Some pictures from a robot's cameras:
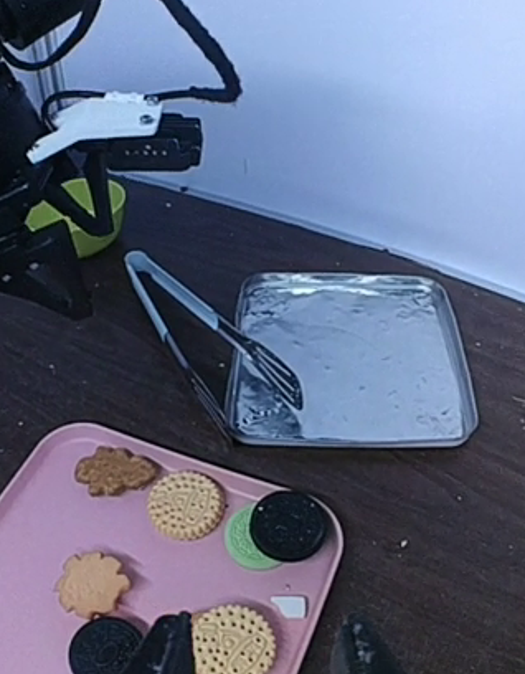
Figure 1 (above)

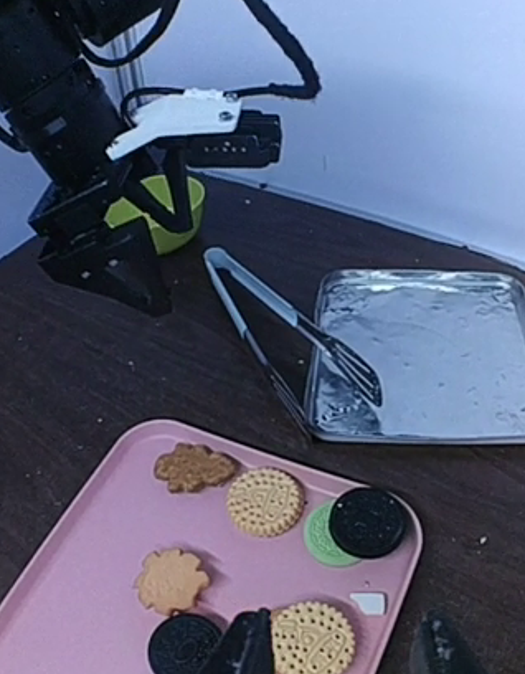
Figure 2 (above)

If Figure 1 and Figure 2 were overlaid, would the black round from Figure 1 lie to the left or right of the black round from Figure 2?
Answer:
left
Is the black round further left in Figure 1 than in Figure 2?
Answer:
yes
